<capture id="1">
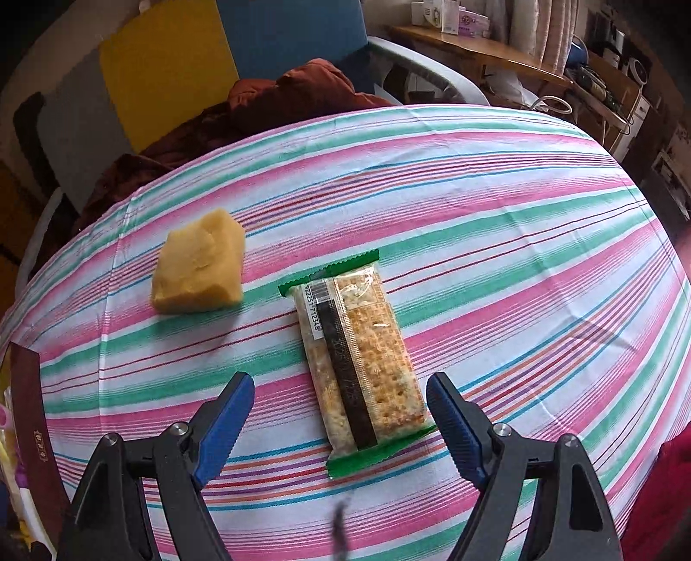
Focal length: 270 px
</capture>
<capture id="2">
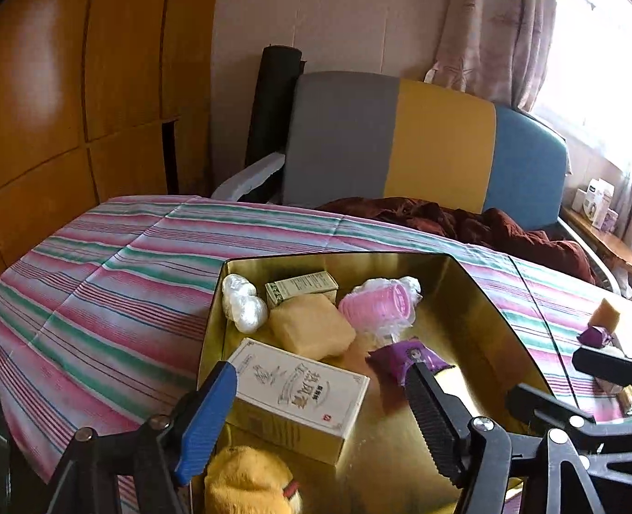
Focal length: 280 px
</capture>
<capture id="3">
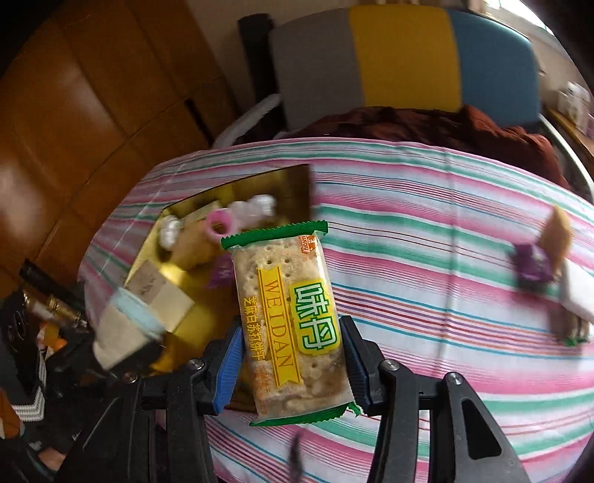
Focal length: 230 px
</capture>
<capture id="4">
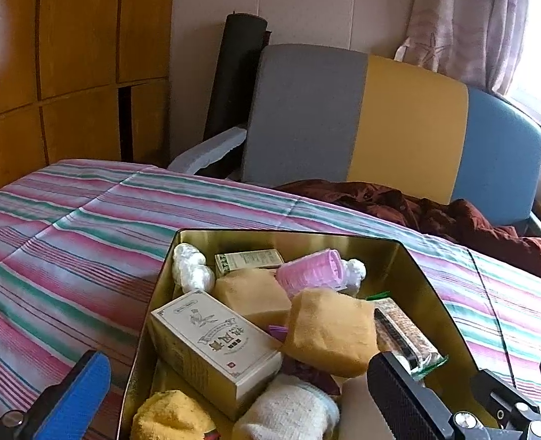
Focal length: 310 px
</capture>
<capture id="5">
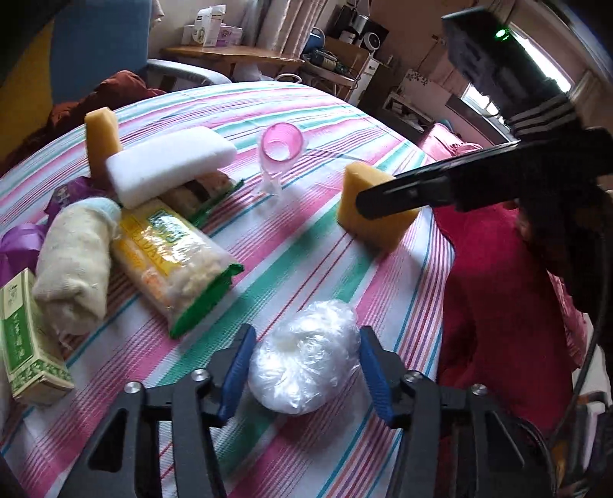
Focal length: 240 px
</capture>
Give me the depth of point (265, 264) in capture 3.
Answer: 11.3 centimeters.
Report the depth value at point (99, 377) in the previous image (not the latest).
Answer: 8.4 centimeters.
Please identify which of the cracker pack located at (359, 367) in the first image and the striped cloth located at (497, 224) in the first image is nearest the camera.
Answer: The cracker pack.
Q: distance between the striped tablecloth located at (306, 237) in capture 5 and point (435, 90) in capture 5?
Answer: 249.5 centimeters.
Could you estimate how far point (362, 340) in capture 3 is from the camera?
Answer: 9.0 centimeters.
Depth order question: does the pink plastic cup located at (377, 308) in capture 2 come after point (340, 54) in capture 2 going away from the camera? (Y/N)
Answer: N.
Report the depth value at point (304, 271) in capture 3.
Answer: 11.1 centimeters.
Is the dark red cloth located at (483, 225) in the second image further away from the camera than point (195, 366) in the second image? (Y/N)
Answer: Y.
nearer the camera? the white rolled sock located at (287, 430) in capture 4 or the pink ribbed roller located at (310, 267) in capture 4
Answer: The white rolled sock.
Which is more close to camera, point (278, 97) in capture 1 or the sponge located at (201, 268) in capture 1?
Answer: The sponge located at (201, 268) in capture 1.
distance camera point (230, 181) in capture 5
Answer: 17.5 centimeters.
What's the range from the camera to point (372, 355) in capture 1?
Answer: 12.9 centimeters.
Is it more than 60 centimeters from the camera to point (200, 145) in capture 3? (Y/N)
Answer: Y.
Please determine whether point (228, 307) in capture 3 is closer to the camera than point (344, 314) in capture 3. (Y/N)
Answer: N.
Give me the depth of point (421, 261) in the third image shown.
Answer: 21.3 centimeters.
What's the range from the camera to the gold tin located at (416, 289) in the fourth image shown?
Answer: 31.7 centimeters.
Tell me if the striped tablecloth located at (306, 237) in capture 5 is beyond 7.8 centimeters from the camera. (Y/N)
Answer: Y.
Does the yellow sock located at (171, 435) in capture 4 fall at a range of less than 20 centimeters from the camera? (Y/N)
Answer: Y.
